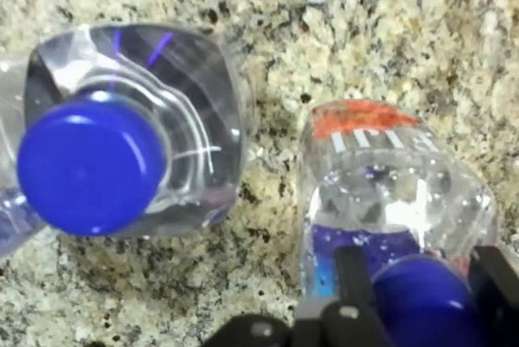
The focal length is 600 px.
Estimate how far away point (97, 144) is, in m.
0.129
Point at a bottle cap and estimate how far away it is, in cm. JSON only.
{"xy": [424, 298], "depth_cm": 14.8}
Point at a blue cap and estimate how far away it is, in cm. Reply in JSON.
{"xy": [91, 155], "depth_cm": 12.9}
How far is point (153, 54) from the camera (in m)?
0.160
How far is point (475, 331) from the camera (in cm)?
15.0
